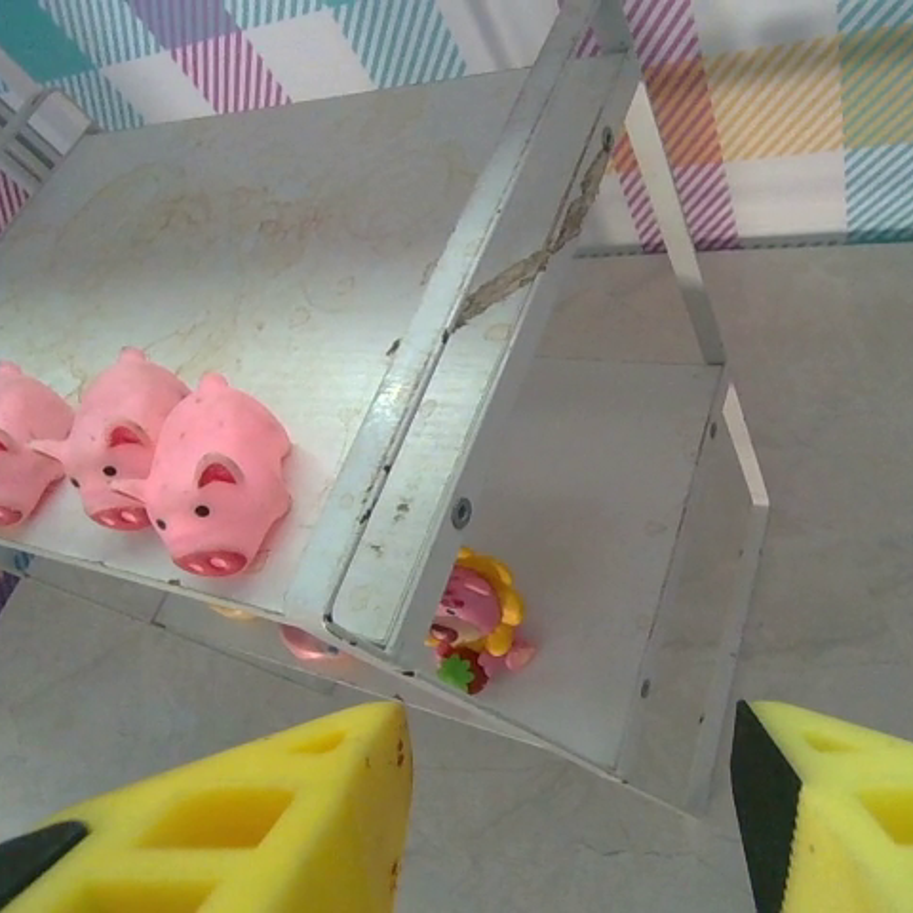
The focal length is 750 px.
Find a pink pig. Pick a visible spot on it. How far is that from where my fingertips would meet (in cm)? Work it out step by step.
Where the fingertips would meet: at (571, 740), depth ≈ 9.3 cm
Pink pig: at (126, 404), depth ≈ 19.5 cm
Forward = object depth - fingertip depth = 19.5 - 9.3 = 10.2 cm
Right of the fingertips ≈ -11.5 cm
Down from the fingertips ≈ -5.0 cm
Distance = √(forward² + right² + down²) = √(10.2² + (-11.5)² + (-5.0)²) = 16.2 cm
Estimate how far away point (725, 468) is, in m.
0.53
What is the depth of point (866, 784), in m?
0.07
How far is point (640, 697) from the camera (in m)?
0.31
